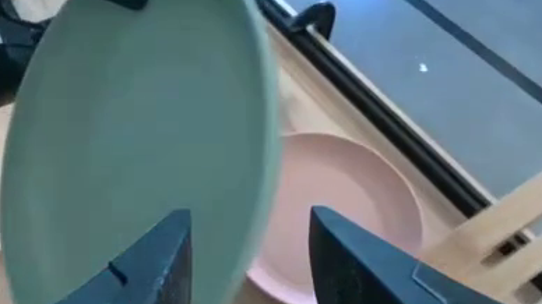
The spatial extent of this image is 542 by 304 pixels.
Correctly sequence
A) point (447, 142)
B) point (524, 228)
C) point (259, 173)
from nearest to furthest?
1. point (259, 173)
2. point (524, 228)
3. point (447, 142)

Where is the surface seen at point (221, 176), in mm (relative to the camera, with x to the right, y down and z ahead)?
(-19, 9, 170)

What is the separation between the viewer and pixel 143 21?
0.227 meters

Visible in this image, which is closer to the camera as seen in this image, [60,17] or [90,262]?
[90,262]

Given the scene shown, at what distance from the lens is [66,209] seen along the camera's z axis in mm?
234

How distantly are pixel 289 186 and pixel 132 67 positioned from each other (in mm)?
291

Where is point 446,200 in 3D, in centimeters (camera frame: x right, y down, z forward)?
(18.3, 5.1, 50.7)

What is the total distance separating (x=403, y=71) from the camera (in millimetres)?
1842

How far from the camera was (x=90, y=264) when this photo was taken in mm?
207

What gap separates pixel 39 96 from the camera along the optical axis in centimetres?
25.1

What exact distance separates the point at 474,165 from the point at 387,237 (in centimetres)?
128.7

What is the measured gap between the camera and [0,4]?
0.453m

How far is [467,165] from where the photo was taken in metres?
1.621

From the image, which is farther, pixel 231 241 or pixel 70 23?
pixel 70 23

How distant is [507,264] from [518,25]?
83.04 inches

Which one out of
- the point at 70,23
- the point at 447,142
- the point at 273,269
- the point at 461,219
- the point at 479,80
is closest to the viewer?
the point at 70,23

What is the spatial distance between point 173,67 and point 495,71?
1945mm

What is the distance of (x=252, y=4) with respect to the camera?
0.544 ft

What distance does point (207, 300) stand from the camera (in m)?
0.142

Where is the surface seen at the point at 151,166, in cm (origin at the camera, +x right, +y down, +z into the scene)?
(-5.5, 0.7, 20.4)

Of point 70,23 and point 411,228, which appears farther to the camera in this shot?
point 411,228

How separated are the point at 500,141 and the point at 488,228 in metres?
1.553

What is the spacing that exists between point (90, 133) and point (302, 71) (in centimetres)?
39.1
